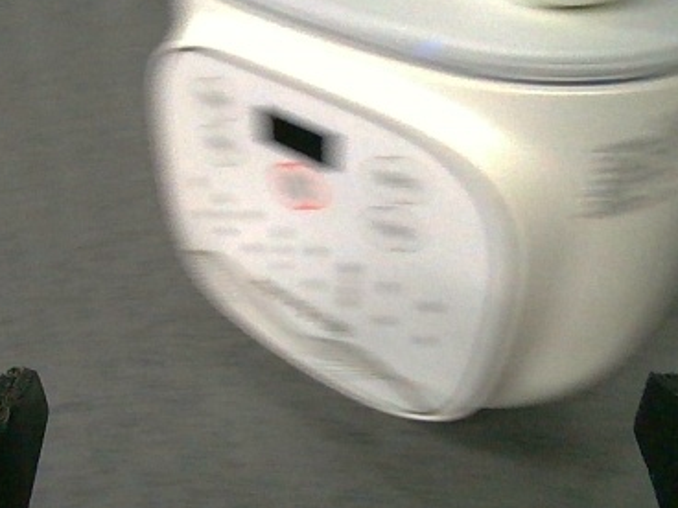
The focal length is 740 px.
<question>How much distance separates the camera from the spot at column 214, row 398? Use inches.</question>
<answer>12.7 in</answer>
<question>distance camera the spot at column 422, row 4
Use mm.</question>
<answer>207 mm</answer>
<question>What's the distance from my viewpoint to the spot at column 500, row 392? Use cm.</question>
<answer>27.3 cm</answer>
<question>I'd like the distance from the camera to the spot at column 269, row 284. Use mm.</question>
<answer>288 mm</answer>
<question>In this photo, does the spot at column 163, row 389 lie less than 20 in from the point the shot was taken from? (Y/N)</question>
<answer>Y</answer>
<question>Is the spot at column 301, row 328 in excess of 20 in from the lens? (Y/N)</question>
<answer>N</answer>
